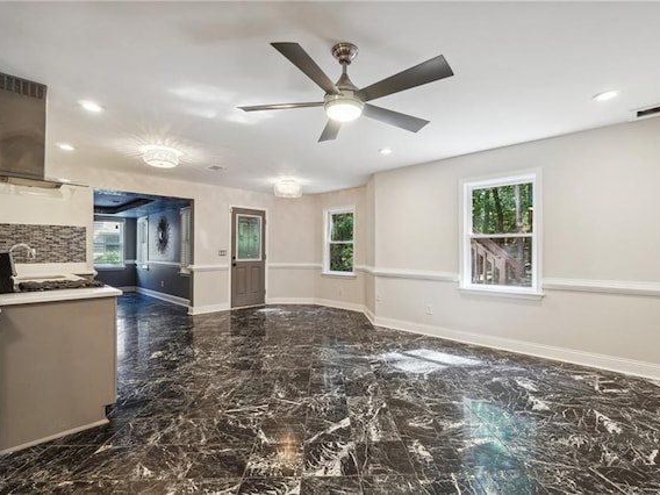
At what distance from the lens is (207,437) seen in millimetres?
2165

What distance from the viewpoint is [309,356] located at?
378cm

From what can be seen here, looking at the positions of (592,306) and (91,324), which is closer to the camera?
(91,324)

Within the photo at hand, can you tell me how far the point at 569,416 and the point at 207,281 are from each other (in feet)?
19.5

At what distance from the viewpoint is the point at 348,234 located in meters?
6.91

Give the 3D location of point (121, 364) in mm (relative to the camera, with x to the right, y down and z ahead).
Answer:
(-2249, 1262, 3529)

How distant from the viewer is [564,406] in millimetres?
2519

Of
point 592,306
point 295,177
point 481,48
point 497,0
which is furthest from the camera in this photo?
point 295,177

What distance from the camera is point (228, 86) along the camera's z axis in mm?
2560

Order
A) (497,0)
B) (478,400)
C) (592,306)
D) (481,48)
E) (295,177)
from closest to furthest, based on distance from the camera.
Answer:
(497,0) → (481,48) → (478,400) → (592,306) → (295,177)

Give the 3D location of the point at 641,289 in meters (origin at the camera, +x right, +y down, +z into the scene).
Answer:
(3.12, 0.42, 3.08)

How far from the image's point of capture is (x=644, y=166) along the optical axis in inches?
121

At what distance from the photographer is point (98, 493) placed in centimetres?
168

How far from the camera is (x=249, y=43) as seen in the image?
2.03 m

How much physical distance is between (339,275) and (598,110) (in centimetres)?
500

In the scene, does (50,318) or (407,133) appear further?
(407,133)

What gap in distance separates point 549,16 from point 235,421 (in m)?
3.26

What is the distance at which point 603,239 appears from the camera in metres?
3.30

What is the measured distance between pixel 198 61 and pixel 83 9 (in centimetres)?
62

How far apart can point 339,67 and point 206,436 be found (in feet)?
8.91

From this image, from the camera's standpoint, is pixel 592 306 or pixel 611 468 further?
pixel 592 306

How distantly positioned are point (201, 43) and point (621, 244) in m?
4.20

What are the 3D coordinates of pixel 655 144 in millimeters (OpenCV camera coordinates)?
(3207, -1012, 3026)
